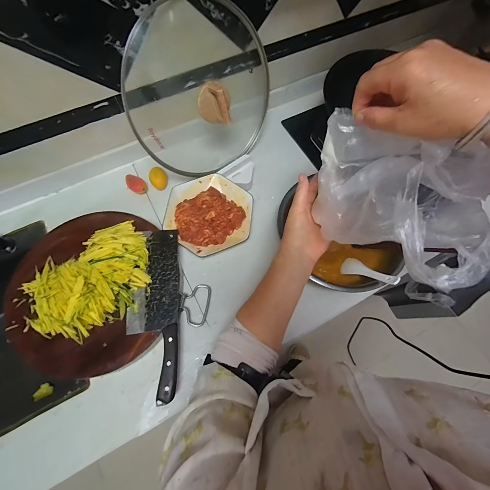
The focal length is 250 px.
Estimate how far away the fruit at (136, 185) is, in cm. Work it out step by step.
Opposite edges: (125, 178), (147, 190)
True size across the view ~ 6.3 cm
Apparent size = sqrt((147 - 125)**2 + (190 - 178)**2) = 25 px
Depth = focal length * true size / apparent size = 250 * 6.3 / 25 = 63.0 cm
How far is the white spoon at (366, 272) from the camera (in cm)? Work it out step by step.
Opposite edges: (341, 264), (400, 278)
True size across the view ~ 11.9 cm
Apparent size = sqrt((400 - 341)**2 + (278 - 264)**2) = 61 px
Depth = focal length * true size / apparent size = 250 * 11.9 / 61 = 48.8 cm
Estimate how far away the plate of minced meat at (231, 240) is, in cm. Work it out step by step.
Opposite edges: (163, 219), (251, 218)
True size across the view ~ 20.4 cm
Apparent size = sqrt((251 - 163)**2 + (219 - 218)**2) = 88 px
Depth = focal length * true size / apparent size = 250 * 20.4 / 88 = 58.0 cm
